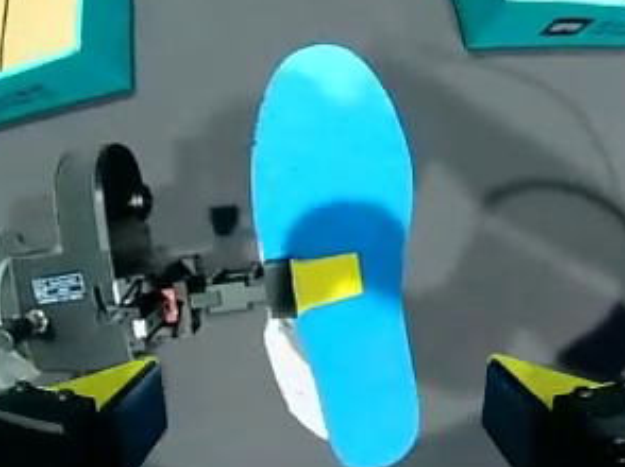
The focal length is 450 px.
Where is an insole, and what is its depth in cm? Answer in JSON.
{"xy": [336, 245], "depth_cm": 23.4}
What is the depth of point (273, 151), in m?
0.233
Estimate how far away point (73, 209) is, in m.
0.188
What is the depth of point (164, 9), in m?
0.507
